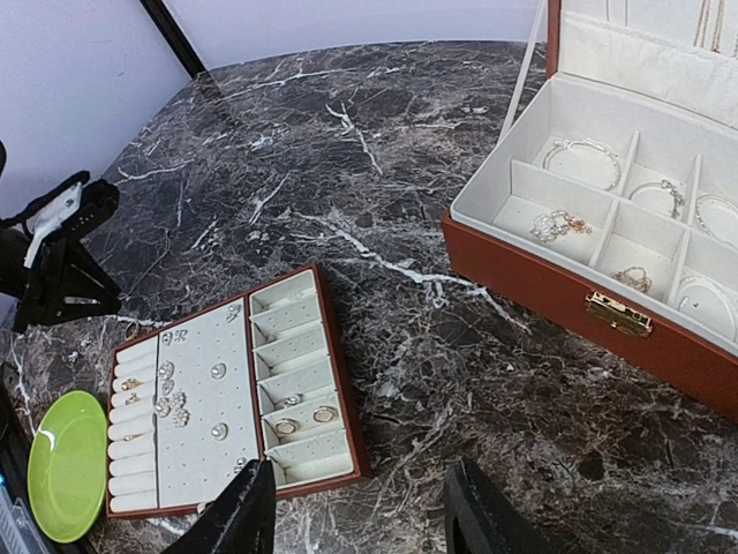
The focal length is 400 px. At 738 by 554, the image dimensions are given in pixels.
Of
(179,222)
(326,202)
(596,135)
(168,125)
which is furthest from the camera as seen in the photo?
(168,125)

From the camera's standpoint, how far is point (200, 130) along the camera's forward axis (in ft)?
1.804

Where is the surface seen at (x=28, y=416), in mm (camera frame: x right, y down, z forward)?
(-405, 169, 347)

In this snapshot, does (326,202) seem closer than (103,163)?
Yes

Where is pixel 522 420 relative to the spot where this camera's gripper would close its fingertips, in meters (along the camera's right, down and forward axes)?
(0.094, 0.030, 0.111)

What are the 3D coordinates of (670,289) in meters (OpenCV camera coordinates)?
(0.178, 0.006, 0.177)

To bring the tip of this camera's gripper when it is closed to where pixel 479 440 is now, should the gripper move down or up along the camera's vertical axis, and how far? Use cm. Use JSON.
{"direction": "down", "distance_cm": 4.1}

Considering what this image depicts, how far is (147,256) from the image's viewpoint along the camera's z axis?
41.3 cm

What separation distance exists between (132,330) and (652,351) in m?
0.431

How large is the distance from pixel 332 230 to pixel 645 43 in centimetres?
30.0

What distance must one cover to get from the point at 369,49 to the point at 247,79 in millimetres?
226

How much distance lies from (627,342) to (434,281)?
138 millimetres

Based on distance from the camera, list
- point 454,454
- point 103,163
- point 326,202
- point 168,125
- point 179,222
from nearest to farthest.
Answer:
point 454,454, point 326,202, point 179,222, point 168,125, point 103,163

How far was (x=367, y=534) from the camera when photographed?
0.641 ft

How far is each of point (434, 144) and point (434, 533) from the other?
0.317 metres

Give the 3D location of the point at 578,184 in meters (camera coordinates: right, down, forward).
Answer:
(0.148, -0.063, 0.233)

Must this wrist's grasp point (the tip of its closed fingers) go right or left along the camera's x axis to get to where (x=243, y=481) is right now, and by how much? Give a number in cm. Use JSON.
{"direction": "left", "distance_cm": 2.6}

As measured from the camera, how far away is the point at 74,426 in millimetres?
302

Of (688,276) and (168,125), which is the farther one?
(168,125)

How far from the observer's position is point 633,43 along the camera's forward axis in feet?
0.690

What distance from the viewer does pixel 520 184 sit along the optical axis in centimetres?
27.1

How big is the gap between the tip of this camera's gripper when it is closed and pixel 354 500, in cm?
14.1

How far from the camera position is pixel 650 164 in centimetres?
25.1

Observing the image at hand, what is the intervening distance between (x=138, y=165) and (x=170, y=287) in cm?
33.4

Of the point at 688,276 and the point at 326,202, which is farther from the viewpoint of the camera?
the point at 326,202

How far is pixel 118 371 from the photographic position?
0.988ft

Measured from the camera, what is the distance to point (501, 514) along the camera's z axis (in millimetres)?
65
